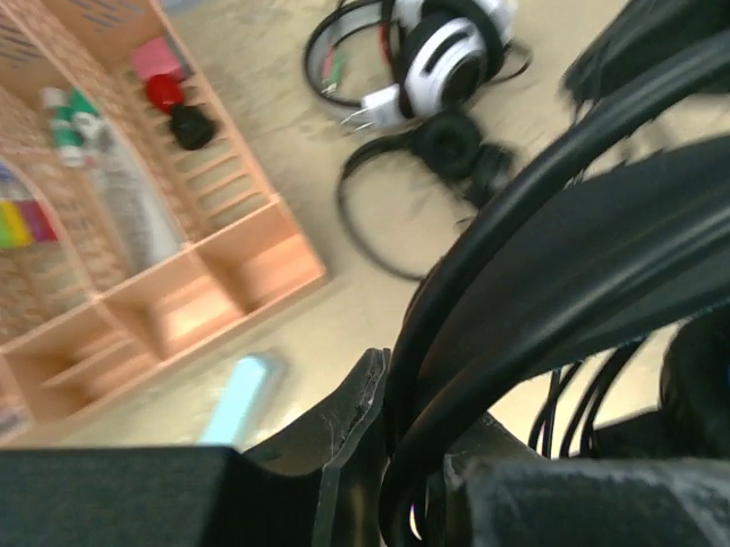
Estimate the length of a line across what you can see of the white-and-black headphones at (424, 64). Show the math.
Actual size ≈ 20.5 cm
Endpoints: (303, 64), (502, 64)
Apparent size = 502 - 303 = 199 px
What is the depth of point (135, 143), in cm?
42.6
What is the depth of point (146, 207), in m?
0.45
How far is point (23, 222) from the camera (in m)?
0.42
